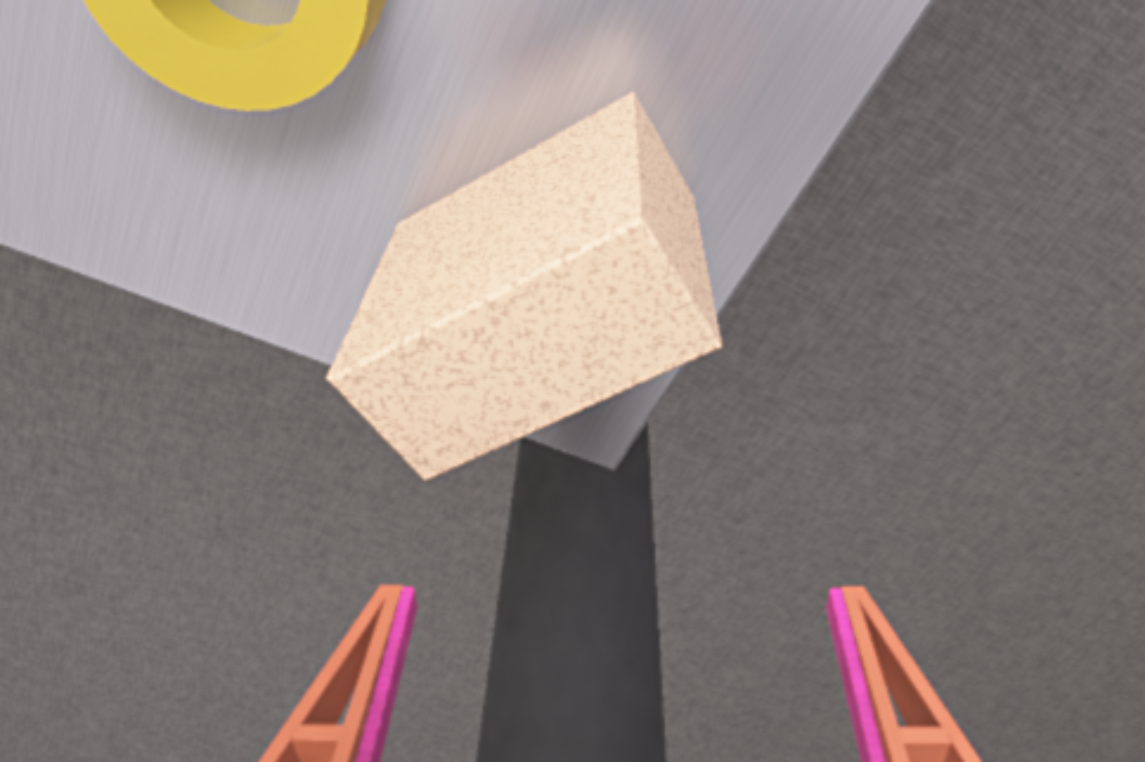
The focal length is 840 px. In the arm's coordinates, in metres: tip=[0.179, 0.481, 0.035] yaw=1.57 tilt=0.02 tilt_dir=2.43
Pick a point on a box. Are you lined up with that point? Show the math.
Box: pixel (531, 294)
Going straight down, the gripper lands at: (617, 237)
Gap right in the image ≈ -0.016 m
Gap up in the image ≈ 0.024 m, ignoring height (the point only appears below the landing spot because of the viewpoint)
Image right, in the arm's axes = (cos(yaw), sin(yaw)) = (cos(1.57), sin(1.57)) = (0.001, 1.000)
Image up, in the arm's axes = (-sin(yaw), cos(yaw)) = (-1.000, 0.001)
Move = gap right × image right + gap up × image up = -0.016 × (0.001, 1.000) + 0.024 × (-1.000, 0.001) = (-0.024, -0.016) m
Goal = tip + move = (0.179, 0.481) + (-0.024, -0.016) = (0.155, 0.465) m
Length of the move = √((-0.024)² + (-0.016)²) = 0.029 m
Lined up (within 0.02 m)? 0.029 ≥ 0.02, so no
